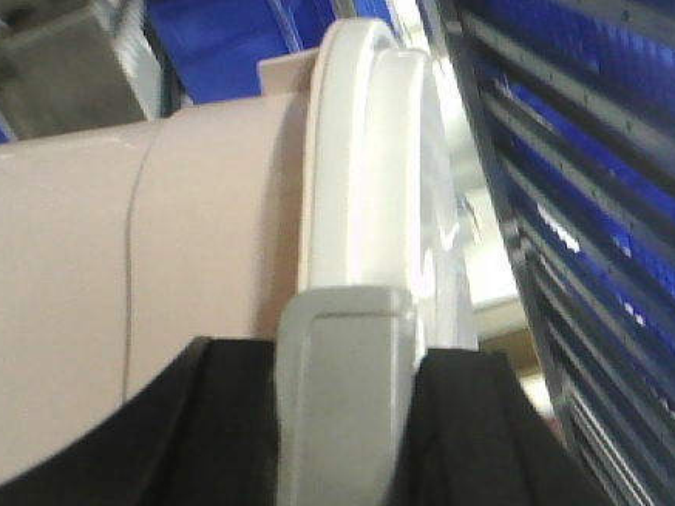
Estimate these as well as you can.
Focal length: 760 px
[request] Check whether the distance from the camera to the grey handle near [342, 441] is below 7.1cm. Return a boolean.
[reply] false
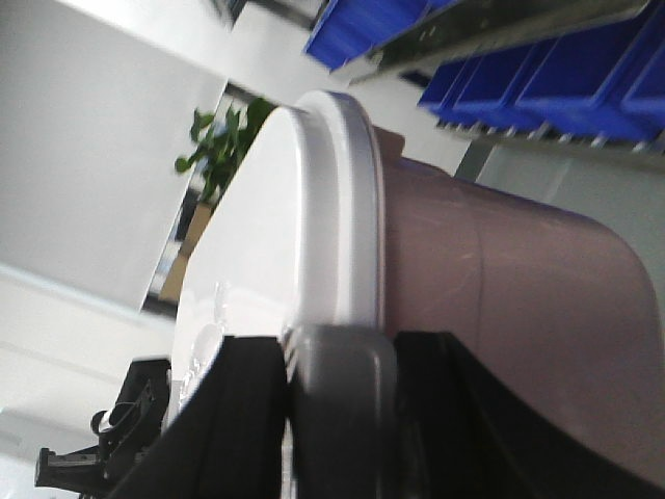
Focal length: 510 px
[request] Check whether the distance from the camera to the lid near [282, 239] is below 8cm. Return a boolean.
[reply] false
